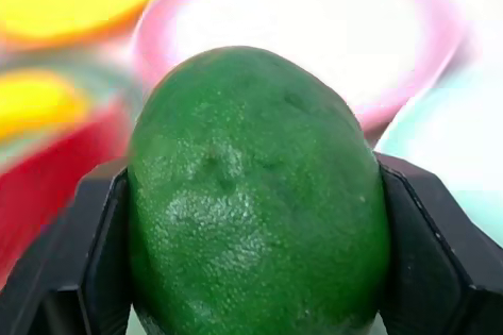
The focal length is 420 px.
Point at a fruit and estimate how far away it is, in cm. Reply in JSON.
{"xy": [261, 237], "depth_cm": 6.5}
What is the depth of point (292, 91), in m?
0.08
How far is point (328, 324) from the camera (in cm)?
6.7
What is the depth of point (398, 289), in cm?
7.2
